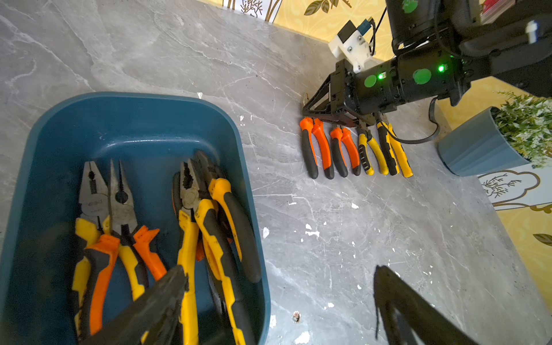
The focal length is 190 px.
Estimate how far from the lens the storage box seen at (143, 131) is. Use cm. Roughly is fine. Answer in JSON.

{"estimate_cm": 23}

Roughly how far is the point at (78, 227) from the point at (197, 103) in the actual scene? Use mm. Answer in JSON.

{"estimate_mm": 151}

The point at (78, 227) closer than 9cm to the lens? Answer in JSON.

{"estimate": false}

